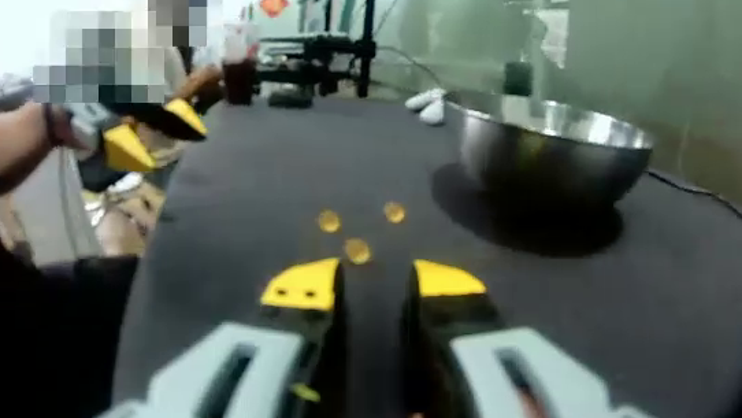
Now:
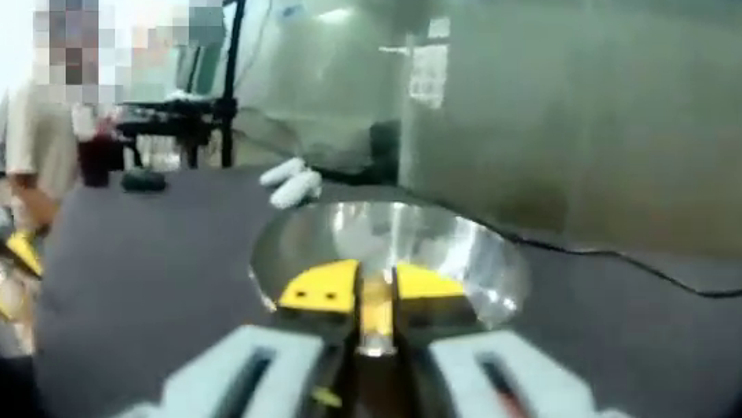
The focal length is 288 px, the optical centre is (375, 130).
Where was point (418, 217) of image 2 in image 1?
[562, 110]
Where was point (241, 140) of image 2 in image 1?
[376, 86]
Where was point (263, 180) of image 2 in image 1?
[408, 104]
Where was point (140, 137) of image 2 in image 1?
[266, 84]
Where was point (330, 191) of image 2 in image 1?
hidden
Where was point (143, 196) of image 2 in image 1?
[289, 112]
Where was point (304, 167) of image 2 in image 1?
[444, 97]
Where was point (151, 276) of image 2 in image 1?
[312, 155]
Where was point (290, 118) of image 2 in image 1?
[424, 63]
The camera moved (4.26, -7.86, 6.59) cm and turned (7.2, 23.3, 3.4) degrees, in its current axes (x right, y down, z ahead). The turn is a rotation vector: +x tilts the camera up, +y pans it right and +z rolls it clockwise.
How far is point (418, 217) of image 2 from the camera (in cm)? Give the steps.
Match in image 1: (562, 110)
Lens distortion: too large to triangulate
Depth ≈ 27.5 cm
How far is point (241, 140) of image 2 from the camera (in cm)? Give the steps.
Match in image 1: (376, 86)
Lens distortion: too large to triangulate
Depth ≈ 133.7 cm
